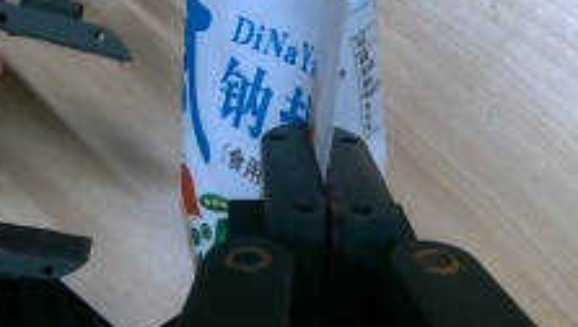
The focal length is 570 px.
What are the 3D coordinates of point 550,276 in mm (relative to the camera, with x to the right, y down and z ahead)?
(113, 49, 251)

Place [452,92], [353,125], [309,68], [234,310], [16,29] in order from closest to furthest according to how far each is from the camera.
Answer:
1. [234,310]
2. [309,68]
3. [353,125]
4. [16,29]
5. [452,92]

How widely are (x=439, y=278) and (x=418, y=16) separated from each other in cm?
19.2

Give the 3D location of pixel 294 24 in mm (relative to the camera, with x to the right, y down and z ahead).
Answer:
(1, -25, 103)

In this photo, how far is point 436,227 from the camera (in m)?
0.249

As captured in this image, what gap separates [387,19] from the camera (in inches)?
9.54

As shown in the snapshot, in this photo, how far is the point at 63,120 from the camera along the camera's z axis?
0.811 feet

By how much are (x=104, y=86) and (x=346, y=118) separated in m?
0.152

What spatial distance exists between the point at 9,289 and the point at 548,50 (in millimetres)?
305

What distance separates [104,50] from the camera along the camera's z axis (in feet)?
0.535

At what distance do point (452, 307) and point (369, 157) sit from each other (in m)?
0.040

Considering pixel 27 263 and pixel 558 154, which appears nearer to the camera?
pixel 27 263

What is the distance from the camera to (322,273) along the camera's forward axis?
8.3 centimetres

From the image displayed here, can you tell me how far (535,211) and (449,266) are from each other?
19.5cm

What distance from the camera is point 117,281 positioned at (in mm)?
253

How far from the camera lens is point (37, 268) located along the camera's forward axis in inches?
6.73

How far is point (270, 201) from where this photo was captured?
0.084 meters

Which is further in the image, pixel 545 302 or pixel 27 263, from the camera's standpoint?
pixel 545 302

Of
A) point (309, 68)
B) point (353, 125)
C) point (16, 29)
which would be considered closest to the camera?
point (309, 68)

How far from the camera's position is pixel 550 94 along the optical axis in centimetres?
24.5

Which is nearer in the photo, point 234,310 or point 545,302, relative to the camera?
point 234,310

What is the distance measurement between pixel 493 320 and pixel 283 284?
24 mm

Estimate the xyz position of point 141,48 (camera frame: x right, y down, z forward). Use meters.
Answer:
(-0.065, -0.051, 0.244)
